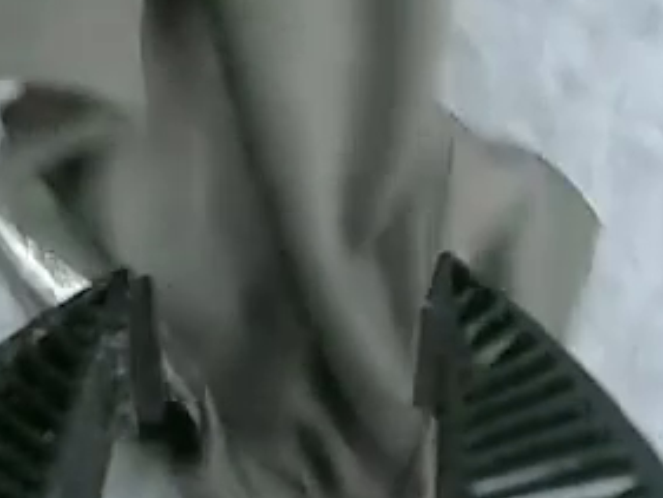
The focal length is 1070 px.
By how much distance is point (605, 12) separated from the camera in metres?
0.238

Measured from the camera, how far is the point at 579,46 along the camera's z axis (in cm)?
23.9

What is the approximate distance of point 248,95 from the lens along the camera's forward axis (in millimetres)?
192

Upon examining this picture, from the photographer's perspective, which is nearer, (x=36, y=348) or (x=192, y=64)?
(x=36, y=348)

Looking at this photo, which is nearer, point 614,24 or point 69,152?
point 69,152

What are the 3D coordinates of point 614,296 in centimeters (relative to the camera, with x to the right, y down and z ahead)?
(7.0, 1.1, 27.6)

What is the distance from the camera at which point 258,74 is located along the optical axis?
190mm

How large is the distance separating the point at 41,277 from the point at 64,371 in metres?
0.096

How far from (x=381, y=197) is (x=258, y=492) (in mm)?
72

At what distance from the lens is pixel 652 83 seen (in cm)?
25.2

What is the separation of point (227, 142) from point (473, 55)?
6.1 cm

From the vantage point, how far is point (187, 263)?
0.678ft

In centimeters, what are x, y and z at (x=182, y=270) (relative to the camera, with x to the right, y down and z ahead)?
(-2.9, 0.4, 20.7)

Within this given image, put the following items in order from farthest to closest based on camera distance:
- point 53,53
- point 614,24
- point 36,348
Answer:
point 614,24, point 53,53, point 36,348

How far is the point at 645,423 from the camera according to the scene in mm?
300

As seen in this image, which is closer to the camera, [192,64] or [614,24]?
[192,64]

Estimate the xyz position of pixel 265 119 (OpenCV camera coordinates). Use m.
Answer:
(-0.012, -0.024, 0.193)

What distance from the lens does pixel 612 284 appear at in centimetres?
27.4

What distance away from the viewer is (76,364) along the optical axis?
4.50 inches

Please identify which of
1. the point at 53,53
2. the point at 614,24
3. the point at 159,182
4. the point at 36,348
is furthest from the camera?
the point at 614,24

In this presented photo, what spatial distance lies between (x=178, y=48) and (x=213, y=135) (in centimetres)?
1.9

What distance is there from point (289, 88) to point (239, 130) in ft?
0.048

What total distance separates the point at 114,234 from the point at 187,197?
1.6 centimetres
